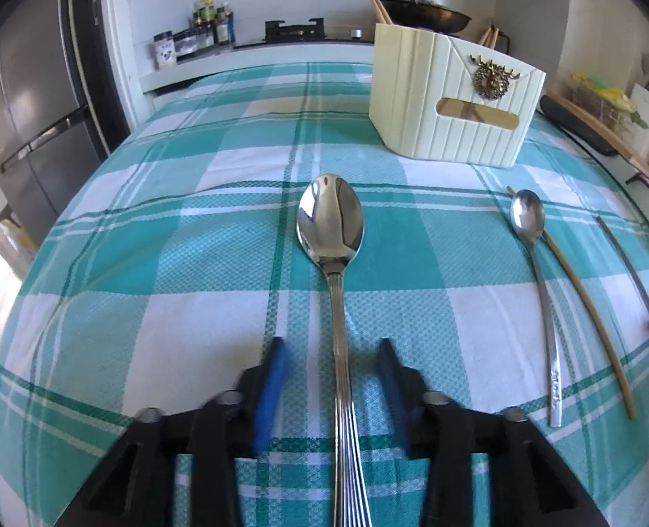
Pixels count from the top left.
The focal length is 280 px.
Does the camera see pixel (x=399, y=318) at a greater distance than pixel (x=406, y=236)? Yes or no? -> no
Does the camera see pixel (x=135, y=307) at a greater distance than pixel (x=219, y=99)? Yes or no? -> no
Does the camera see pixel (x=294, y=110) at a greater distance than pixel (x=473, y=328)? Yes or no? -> yes
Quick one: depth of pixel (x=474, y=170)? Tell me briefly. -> It's roughly 23.1 centimeters from the lens.
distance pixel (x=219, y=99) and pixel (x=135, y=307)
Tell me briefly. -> Just about 39.2 centimeters.
